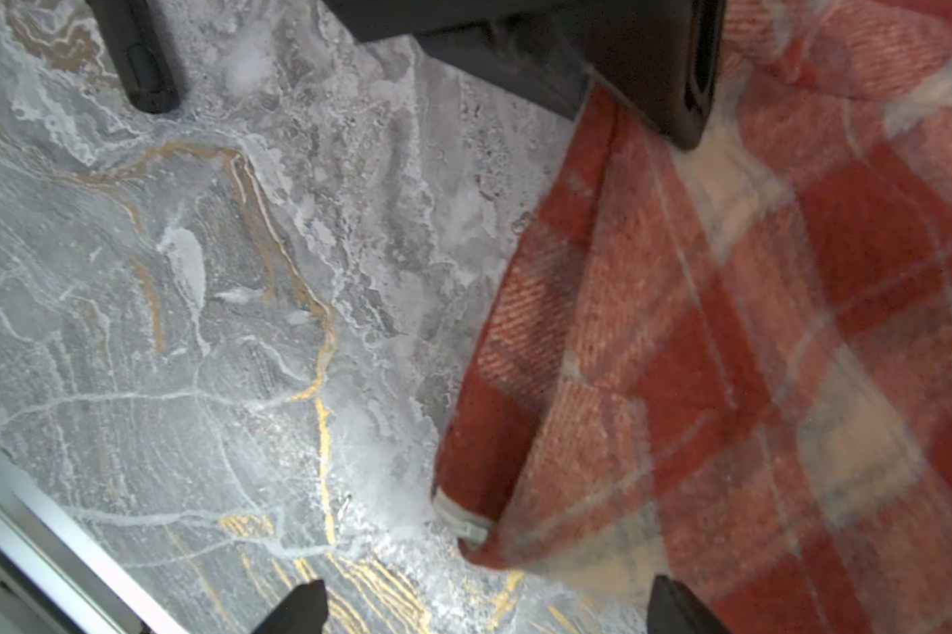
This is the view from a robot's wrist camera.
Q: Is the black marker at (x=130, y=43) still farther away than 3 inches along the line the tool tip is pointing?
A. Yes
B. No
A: A
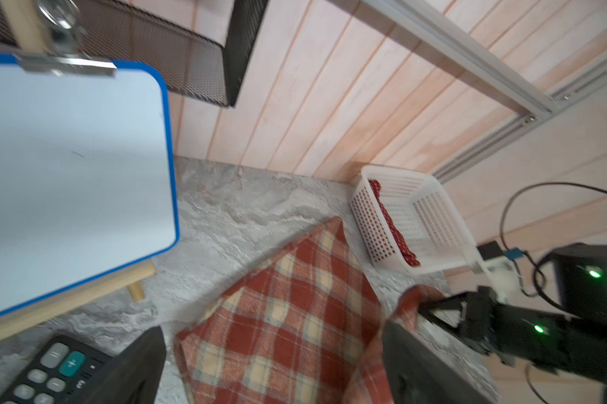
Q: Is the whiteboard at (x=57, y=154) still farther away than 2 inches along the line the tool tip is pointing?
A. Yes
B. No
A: A
